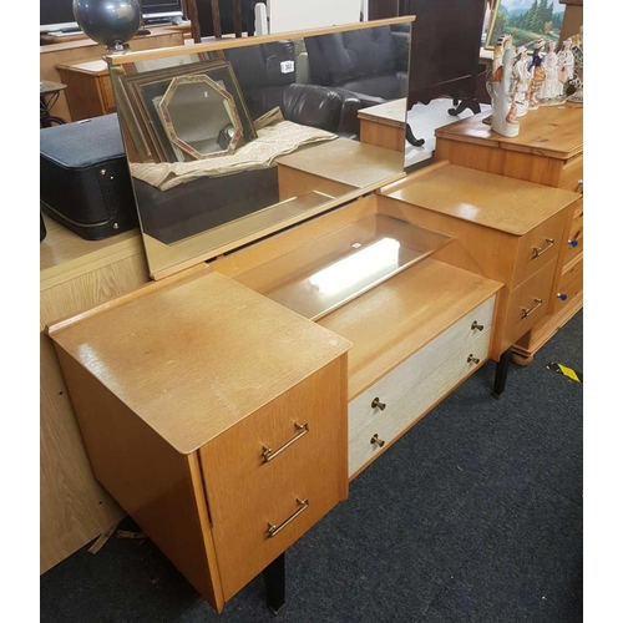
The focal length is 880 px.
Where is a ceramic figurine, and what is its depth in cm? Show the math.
Position in the image: (504, 95)
Endpoints: (504, 135), (507, 36)
Apparent span = sqrt((507 - 504)^2 + (135 - 36)^2) = 99 px
Real span ≈ 28.6 cm
Distance from the camera = focal length * real span / apparent span = 880 * 28.6 / 99 = 254.2 cm
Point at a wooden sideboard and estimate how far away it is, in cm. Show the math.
Position in the image: (59, 425)
Endpoints: (61, 560), (86, 241)
Apparent span = sqrt((86 - 61)^2 + (560 - 241)^2) = 320 px
Real span ≈ 71.2 cm
Distance from the camera = focal length * real span / apparent span = 880 * 71.2 / 320 = 195.8 cm
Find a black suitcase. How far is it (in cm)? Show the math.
Position in the image: (87, 178)
Endpoints: (72, 122), (104, 237)
Apparent span = sqrt((104 - 72)^2 + (237 - 122)^2) = 119 px
Real span ≈ 26.0 cm
Distance from the camera = focal length * real span / apparent span = 880 * 26.0 / 119 = 192.3 cm
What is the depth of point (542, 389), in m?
2.654
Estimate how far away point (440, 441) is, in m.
2.455
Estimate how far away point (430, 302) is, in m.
2.251
